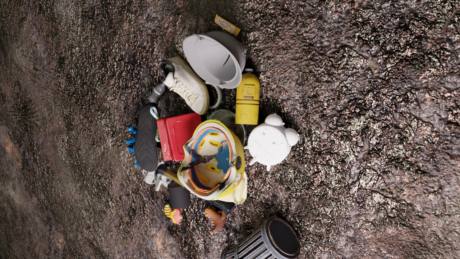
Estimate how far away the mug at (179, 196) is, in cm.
127.8
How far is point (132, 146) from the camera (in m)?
1.31
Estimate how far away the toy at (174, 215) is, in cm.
133.4
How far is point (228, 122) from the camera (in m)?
1.07
